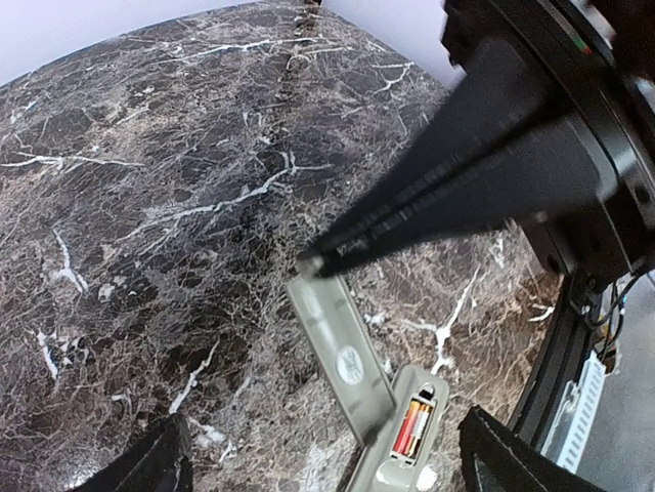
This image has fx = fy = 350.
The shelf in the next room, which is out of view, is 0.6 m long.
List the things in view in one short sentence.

A dark veined marble surface, a grey device with an open battery compartment, batteries, a grey cover and black robot gripper parts are in view.

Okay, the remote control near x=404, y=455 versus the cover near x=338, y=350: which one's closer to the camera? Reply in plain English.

Should be the cover.

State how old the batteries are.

Can't tell from the photo

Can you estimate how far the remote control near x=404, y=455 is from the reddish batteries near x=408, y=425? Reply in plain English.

Roughly 2.3cm in a straight line.

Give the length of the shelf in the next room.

0.6 m

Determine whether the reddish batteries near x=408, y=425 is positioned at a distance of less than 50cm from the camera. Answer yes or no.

yes

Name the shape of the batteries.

Cylindrical

